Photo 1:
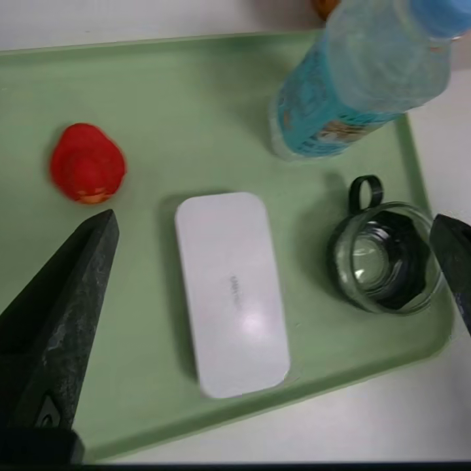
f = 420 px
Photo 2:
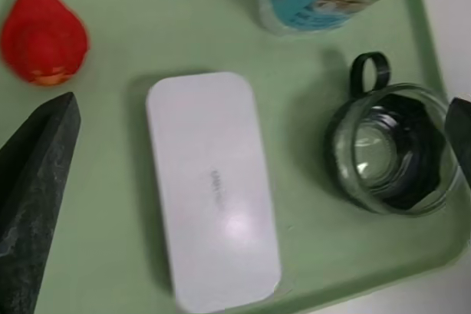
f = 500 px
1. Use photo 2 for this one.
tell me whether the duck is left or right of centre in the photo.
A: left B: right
A
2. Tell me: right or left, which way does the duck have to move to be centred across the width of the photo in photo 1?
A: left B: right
B
